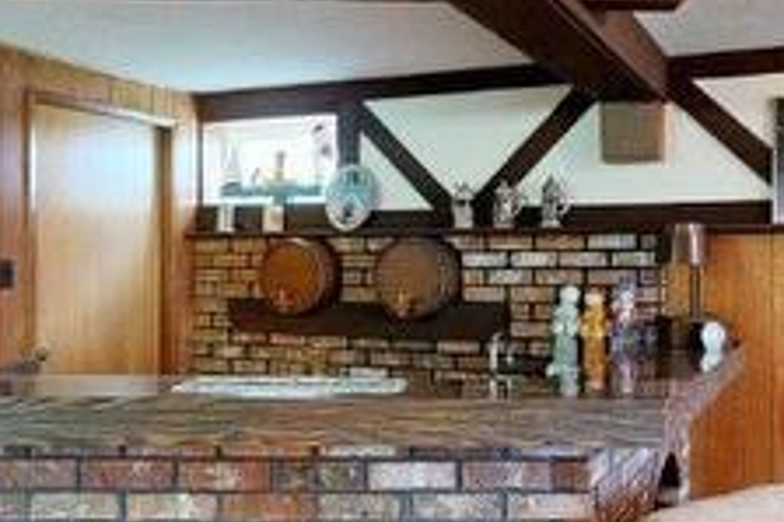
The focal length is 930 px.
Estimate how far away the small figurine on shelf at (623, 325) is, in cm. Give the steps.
Endpoints: (625, 282), (625, 357)
Physical span ≈ 25.8 cm
Apparent span = 357 − 282 = 75 px
Depth = focal length × physical span ÷ apparent span = 930 × 25.8 ÷ 75 = 319.9 cm
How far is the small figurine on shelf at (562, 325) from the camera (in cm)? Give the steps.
Endpoints: (566, 284), (563, 378)
Physical span ≈ 29.0 cm
Apparent span = √((566 − 563)² + (378 − 284)²) = 94 px
Depth = focal length × physical span ÷ apparent span = 930 × 29.0 ÷ 94 = 286.9 cm
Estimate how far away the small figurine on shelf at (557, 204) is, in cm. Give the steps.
Endpoints: (551, 175), (551, 228)
Physical span ≈ 22.7 cm
Apparent span = 228 − 175 = 53 px
Depth = focal length × physical span ÷ apparent span = 930 × 22.7 ÷ 53 = 398.3 cm
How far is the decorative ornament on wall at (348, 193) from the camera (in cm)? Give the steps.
Endpoints: (351, 162), (351, 232)
Physical span ≈ 32.6 cm
Apparent span = 232 − 162 = 70 px
Depth = focal length × physical span ÷ apparent span = 930 × 32.6 ÷ 70 = 433.1 cm
